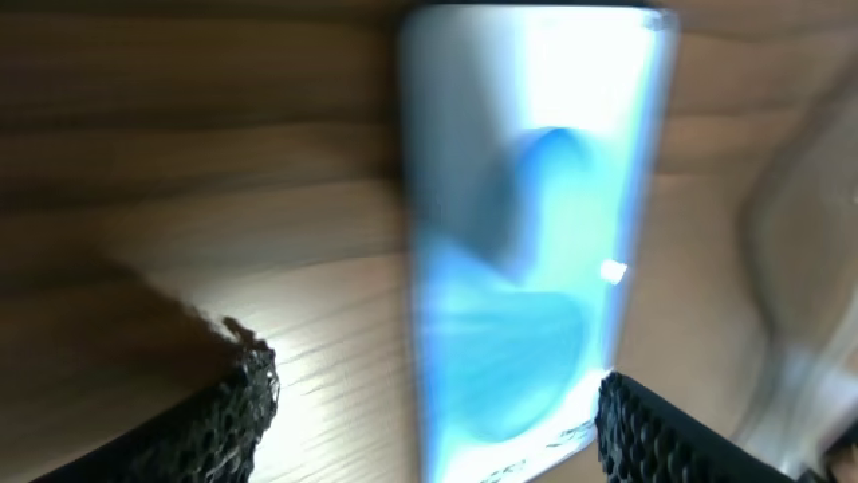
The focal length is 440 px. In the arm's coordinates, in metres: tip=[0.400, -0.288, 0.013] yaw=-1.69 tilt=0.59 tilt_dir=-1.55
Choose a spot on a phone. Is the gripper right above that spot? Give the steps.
Phone: pixel (534, 79)
Spot straight below the gripper: (382, 347)
Gap right in the image ~ 0.040 m
Gap up in the image ~ 0.064 m
Image right, in the arm's axes = (cos(yaw), sin(yaw)) = (cos(-1.69), sin(-1.69)) = (-0.119, -0.993)
Image up, in the arm's axes = (-sin(yaw), cos(yaw)) = (0.993, -0.119)
Move = gap right * image right + gap up * image up = 0.040 * (-0.119, -0.993) + 0.064 * (0.993, -0.119) = (0.059, -0.047) m
Goal = tip + move = (0.400, -0.288) + (0.059, -0.047) = (0.459, -0.335) m
Distance to move = sqrt(0.059**2 + (-0.047)**2) = 0.075 m
Lined up (within 0.02 m)? 0.075 >= 0.02, so no
